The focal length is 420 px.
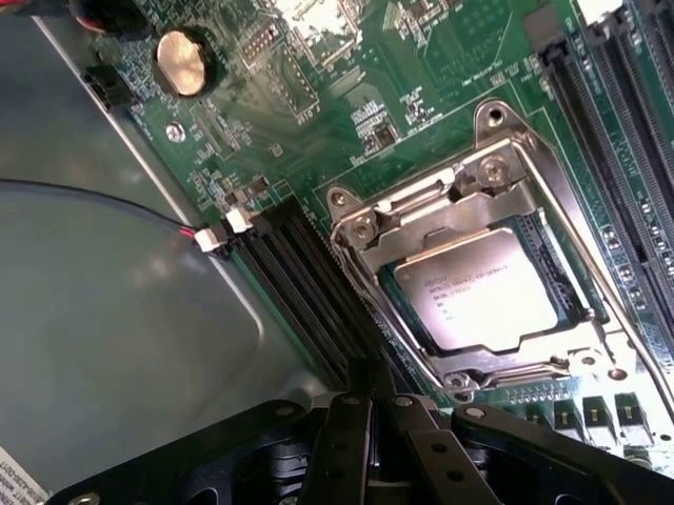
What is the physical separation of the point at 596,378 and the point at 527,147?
0.282 ft

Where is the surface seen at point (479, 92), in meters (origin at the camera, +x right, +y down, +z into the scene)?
(0.039, -0.045, 0.113)

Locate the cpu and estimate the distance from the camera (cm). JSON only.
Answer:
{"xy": [486, 298], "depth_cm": 13.4}

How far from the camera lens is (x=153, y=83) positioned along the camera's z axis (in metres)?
0.155

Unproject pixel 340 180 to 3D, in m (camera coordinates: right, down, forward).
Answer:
(0.001, -0.027, 0.144)

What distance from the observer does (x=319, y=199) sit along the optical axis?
15.1 cm

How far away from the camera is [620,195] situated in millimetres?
109

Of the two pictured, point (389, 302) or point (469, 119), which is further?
point (389, 302)

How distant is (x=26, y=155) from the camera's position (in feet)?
0.441

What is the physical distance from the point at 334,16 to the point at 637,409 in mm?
162

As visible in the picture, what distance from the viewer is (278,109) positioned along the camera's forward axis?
140 mm

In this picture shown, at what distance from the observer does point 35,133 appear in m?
0.139

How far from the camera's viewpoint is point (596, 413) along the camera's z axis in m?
0.147

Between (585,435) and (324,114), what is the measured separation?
14.8 cm

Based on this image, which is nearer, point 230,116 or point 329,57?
point 329,57

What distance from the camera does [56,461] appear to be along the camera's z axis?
0.376 ft

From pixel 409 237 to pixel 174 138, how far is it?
0.326 feet

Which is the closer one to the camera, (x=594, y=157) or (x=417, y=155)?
(x=594, y=157)
